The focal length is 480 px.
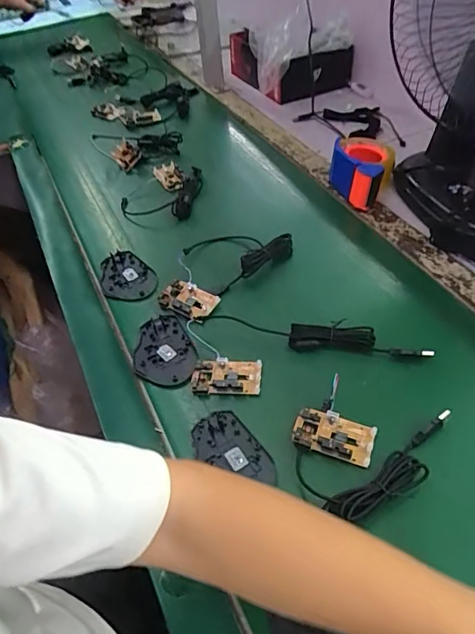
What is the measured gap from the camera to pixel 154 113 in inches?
43.92

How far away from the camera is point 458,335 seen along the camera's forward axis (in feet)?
1.83

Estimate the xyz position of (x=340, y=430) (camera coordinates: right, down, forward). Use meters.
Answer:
(0.106, 0.117, 0.491)

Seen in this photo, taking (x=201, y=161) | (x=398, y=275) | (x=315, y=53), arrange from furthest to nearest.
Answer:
(x=315, y=53)
(x=201, y=161)
(x=398, y=275)

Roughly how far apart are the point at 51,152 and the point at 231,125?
427 mm

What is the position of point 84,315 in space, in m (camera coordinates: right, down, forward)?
(-0.208, -0.002, 0.647)

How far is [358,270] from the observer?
68.4 cm

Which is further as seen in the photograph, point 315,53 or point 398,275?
point 315,53

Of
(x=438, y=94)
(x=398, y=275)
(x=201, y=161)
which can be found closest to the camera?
(x=438, y=94)

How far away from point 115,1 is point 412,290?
2.12 meters

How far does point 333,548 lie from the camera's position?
30.8 centimetres

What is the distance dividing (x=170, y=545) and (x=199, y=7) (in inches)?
47.45

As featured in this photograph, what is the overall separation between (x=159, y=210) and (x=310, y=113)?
17.37 inches

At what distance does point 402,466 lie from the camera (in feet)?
1.48

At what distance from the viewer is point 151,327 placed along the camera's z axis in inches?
24.30

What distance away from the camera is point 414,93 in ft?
1.99

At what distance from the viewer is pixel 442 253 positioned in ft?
2.23

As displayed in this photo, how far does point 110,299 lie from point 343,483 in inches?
15.65

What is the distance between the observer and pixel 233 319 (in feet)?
1.92

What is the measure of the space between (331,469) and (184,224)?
46.7cm

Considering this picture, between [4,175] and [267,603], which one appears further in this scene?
[4,175]

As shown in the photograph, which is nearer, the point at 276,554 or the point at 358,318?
the point at 276,554

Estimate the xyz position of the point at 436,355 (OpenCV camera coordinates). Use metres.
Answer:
(0.225, 0.044, 0.542)
